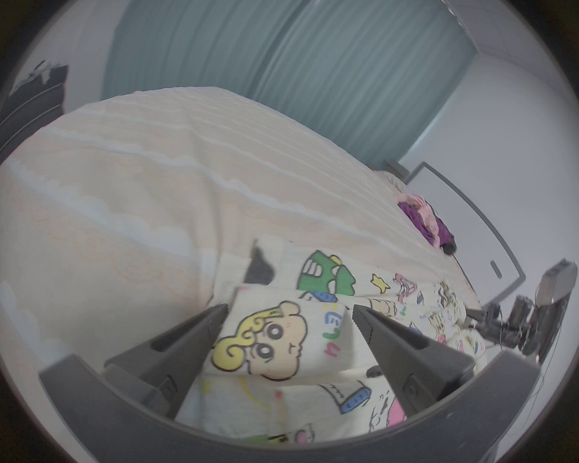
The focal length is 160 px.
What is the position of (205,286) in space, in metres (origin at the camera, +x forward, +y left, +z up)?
(0.070, 0.041, -0.027)

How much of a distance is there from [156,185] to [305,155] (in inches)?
11.75

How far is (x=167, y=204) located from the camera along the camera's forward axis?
86 mm

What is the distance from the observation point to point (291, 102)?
3.617 feet

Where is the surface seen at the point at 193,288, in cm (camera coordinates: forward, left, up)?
(6.6, 4.6, -2.8)

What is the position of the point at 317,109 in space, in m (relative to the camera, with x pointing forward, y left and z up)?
(1.174, -0.261, 1.093)

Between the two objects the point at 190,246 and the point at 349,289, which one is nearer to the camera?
the point at 190,246

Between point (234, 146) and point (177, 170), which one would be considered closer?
point (177, 170)

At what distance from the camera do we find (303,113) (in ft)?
3.887

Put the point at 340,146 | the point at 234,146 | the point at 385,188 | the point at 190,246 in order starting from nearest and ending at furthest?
the point at 190,246 → the point at 234,146 → the point at 385,188 → the point at 340,146

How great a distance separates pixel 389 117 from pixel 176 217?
6.537 ft

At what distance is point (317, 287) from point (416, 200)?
93.5 centimetres

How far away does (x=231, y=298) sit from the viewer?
75 millimetres

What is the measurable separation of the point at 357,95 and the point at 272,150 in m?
1.533

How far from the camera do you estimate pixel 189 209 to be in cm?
9.4

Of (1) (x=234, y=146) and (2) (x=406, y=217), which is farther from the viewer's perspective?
(2) (x=406, y=217)

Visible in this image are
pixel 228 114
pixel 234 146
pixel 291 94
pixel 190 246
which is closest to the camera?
pixel 190 246

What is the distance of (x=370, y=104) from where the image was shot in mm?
1136

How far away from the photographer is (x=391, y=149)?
5.080ft

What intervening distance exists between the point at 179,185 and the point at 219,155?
0.075 meters

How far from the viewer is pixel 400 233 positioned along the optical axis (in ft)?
1.105

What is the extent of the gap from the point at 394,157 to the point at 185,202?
7.562 feet

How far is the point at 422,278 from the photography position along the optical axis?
234 millimetres
